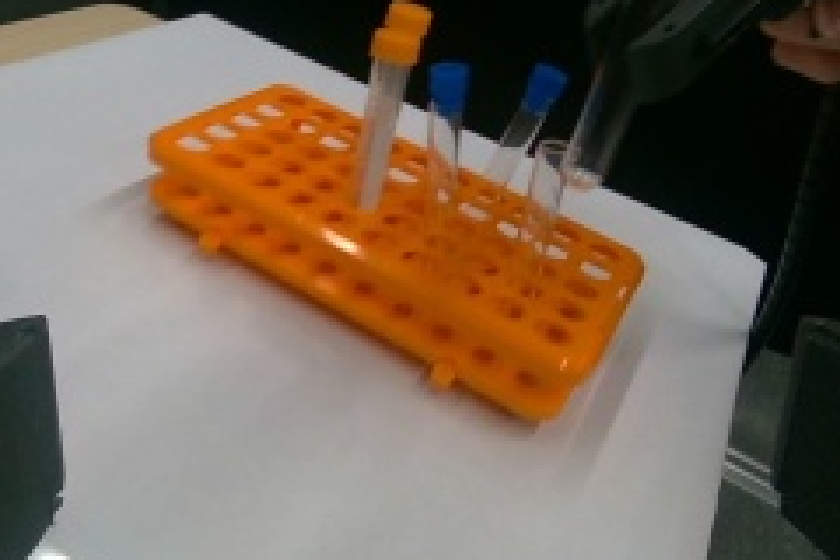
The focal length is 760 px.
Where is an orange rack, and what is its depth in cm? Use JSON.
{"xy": [502, 309], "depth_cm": 34.2}
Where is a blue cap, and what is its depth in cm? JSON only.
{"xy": [544, 85], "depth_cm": 35.8}
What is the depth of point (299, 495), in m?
0.29
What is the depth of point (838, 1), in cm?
22.6
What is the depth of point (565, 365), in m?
0.32
